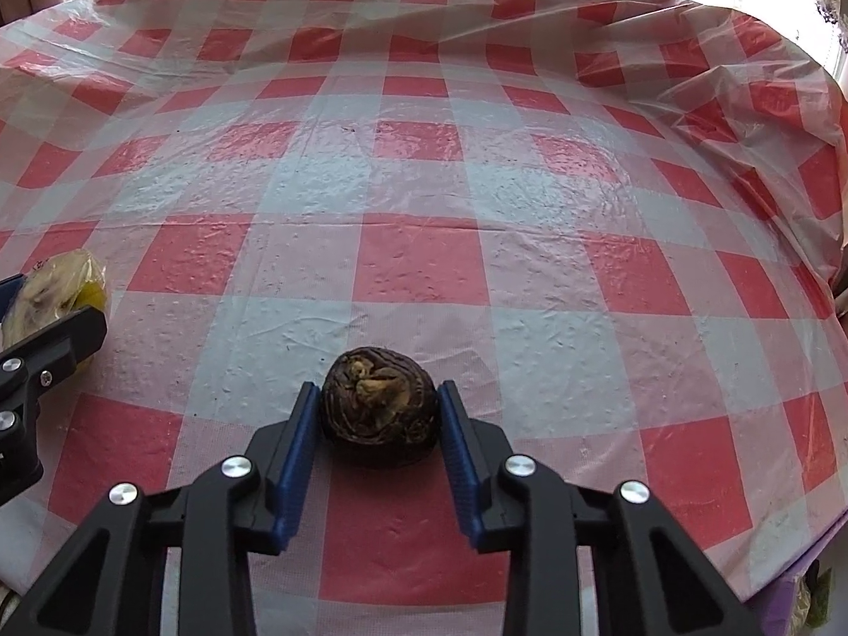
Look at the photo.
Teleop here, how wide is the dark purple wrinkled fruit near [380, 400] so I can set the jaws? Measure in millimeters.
35

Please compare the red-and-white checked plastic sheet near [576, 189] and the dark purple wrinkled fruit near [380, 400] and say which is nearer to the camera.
dark purple wrinkled fruit

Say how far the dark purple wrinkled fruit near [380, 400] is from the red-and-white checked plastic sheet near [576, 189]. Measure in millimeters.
187

